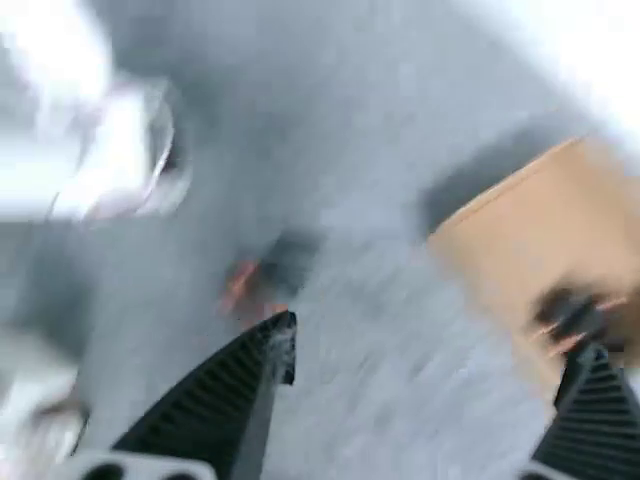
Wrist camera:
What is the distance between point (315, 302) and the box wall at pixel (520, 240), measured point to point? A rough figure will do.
178 millimeters.
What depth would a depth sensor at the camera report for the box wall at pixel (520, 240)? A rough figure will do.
374 millimeters.
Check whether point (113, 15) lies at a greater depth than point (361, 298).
Yes.
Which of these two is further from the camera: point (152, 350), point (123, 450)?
Point (152, 350).
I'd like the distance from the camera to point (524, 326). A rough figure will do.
349 millimeters.
